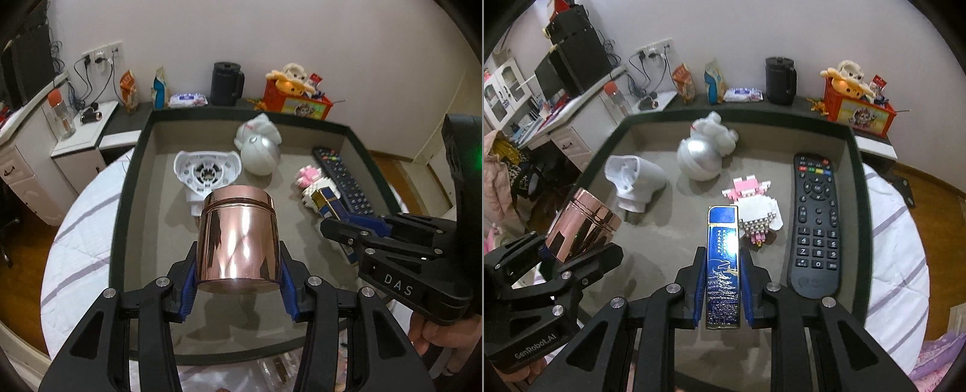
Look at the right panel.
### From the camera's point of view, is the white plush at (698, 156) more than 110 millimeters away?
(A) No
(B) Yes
B

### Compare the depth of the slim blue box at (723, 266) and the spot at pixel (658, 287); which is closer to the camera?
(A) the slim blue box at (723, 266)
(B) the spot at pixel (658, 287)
A

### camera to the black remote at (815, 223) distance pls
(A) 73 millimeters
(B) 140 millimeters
B

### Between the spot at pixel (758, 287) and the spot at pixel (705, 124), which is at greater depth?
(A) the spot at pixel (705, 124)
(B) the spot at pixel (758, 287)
A

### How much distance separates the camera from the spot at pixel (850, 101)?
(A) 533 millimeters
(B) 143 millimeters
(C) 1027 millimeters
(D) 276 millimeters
A

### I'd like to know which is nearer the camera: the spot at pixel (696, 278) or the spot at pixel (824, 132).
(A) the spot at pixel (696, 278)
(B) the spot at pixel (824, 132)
A

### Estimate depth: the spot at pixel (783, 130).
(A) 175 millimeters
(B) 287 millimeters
A

